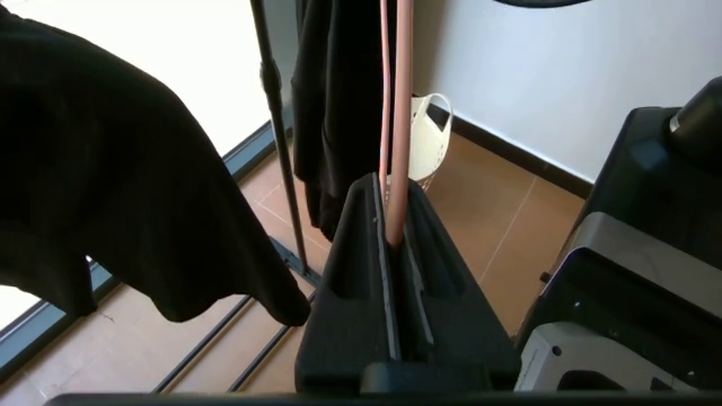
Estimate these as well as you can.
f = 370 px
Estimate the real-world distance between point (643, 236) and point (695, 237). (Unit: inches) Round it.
2 inches
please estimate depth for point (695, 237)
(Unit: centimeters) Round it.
36 centimeters
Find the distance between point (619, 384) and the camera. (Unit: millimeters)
291 millimeters
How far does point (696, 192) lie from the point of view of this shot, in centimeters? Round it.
38 centimeters
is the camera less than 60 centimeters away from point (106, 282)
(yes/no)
No
